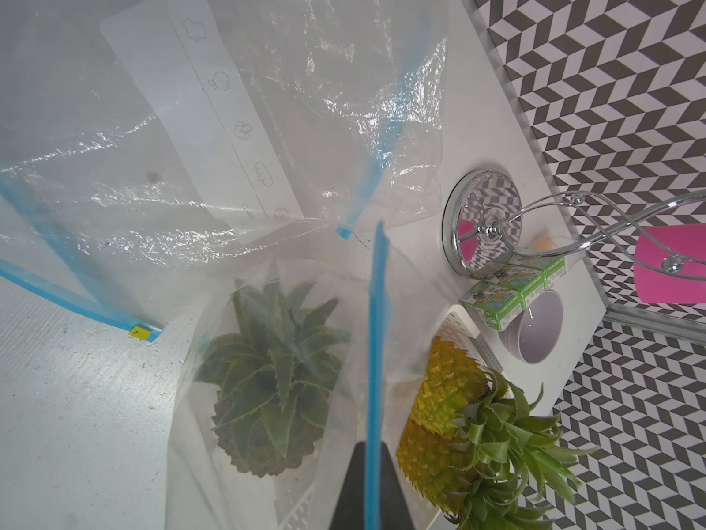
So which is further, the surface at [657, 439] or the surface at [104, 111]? The surface at [657, 439]
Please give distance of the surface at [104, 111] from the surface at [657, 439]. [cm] 94 centimeters
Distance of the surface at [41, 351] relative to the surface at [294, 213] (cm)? 24 centimeters
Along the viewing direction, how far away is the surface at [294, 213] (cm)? 32 centimeters
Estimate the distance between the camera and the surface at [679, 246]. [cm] 33 centimeters
